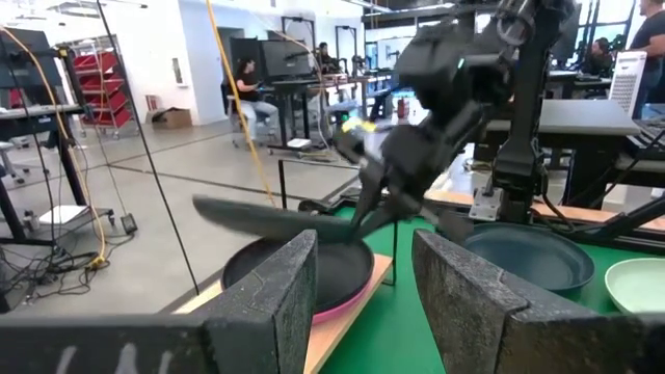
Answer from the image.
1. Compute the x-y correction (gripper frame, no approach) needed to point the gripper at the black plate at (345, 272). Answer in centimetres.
right: 0.2, down: 19.5
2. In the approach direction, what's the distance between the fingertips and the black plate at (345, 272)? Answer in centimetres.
28.0
